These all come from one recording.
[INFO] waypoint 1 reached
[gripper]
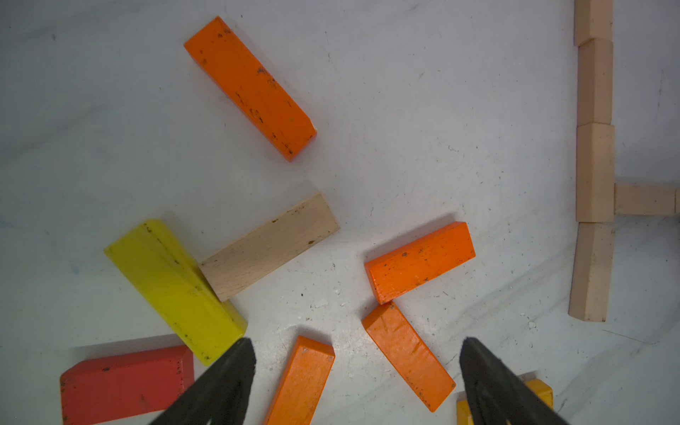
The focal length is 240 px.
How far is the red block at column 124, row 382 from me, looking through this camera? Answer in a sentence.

It's about 5.5 in away.

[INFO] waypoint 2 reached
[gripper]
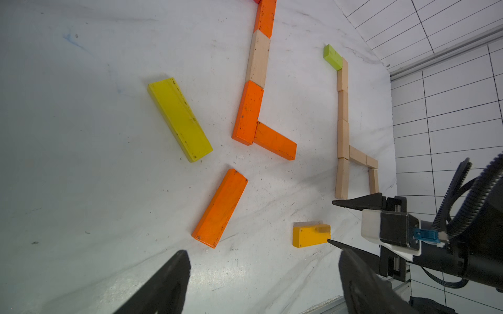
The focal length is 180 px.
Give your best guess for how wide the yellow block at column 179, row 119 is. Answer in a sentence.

My estimate is 1.2 in.

